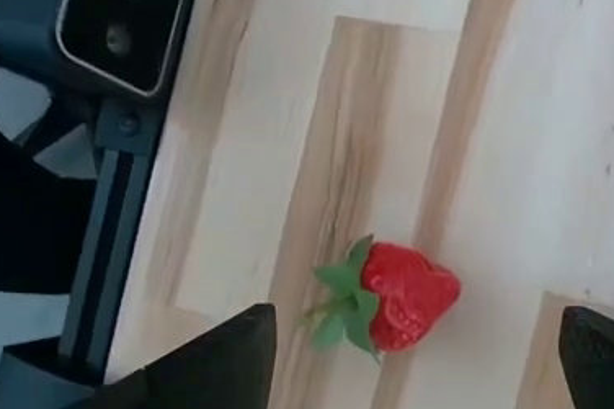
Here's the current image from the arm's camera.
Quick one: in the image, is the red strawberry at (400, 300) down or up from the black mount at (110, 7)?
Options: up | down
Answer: down
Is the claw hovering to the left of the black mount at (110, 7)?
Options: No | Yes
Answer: No
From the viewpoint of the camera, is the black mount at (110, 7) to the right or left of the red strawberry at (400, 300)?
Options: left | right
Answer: left
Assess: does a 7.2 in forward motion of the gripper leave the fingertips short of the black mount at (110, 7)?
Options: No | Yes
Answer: No
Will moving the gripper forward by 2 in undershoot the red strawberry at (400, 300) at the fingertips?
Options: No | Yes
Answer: No
